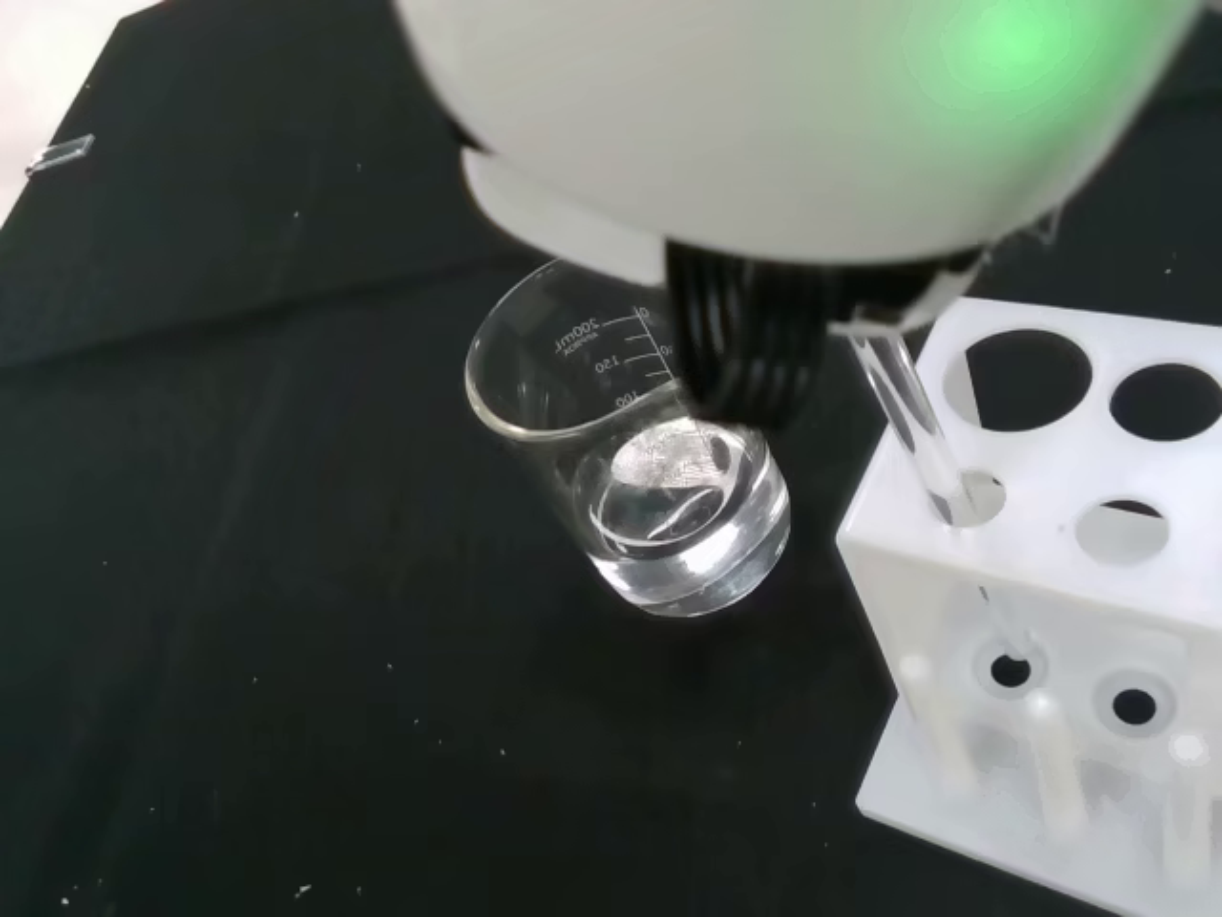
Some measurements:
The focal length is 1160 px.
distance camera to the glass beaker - 33.4 cm
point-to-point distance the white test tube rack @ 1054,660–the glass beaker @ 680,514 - 10.6 cm
